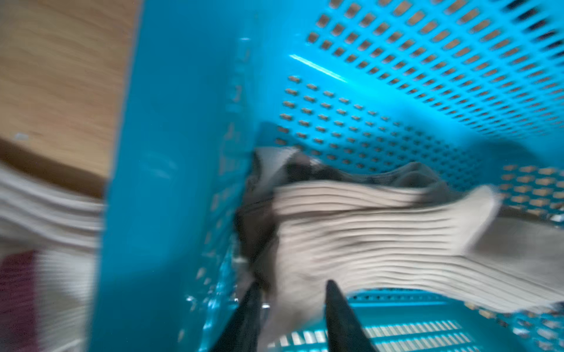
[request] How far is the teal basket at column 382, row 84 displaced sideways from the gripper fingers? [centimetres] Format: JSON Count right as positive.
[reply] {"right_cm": 7.6}
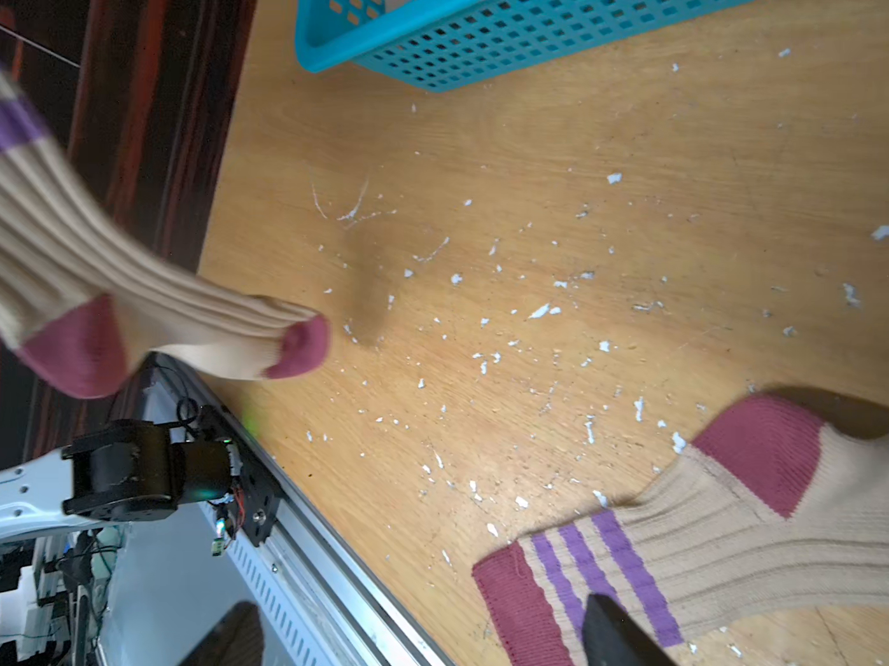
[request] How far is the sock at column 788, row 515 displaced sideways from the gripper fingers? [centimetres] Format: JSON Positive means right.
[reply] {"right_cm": 16.5}
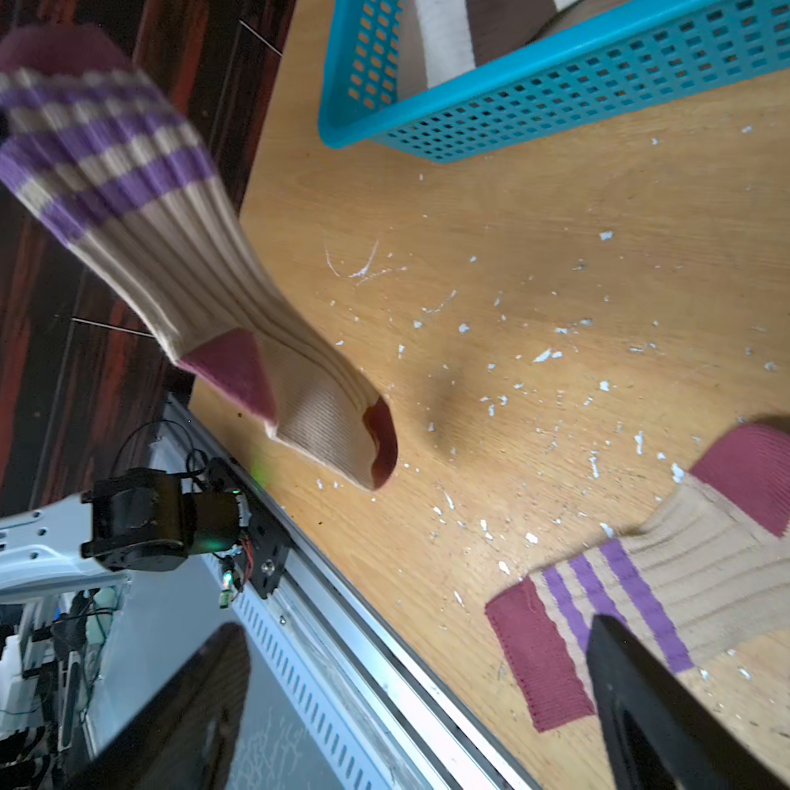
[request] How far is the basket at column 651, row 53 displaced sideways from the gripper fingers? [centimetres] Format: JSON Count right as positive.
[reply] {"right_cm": 12.1}
